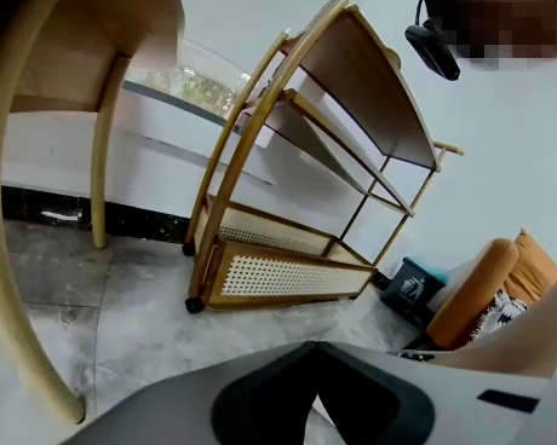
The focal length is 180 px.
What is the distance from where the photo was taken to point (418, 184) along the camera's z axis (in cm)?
100.8

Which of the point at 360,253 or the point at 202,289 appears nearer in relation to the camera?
the point at 202,289

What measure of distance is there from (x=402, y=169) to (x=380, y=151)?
0.42 m

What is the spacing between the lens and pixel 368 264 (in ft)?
2.31

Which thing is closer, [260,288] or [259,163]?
[260,288]

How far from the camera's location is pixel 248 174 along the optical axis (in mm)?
617

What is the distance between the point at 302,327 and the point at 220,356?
245 millimetres

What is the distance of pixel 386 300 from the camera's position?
2.738ft

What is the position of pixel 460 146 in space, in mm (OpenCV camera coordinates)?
(1187, -587, 847)

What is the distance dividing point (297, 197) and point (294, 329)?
498 millimetres

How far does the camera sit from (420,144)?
48.7 cm

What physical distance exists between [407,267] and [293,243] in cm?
63.2

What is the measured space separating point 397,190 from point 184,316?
127.2 centimetres

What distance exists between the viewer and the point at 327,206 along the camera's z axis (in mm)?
846

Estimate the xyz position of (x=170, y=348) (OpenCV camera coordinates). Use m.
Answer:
(-0.211, 0.219, 0.274)

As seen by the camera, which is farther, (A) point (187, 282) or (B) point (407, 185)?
(B) point (407, 185)

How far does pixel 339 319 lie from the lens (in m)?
0.55

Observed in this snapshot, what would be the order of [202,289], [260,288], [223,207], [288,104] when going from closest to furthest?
[288,104], [223,207], [202,289], [260,288]

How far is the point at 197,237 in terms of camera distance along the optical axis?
0.52 metres

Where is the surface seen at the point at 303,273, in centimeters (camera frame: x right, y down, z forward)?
(6.3, 13.4, 46.1)

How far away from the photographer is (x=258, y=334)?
0.39 metres

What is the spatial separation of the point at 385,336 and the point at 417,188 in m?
0.99

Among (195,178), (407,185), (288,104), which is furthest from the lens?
(407,185)
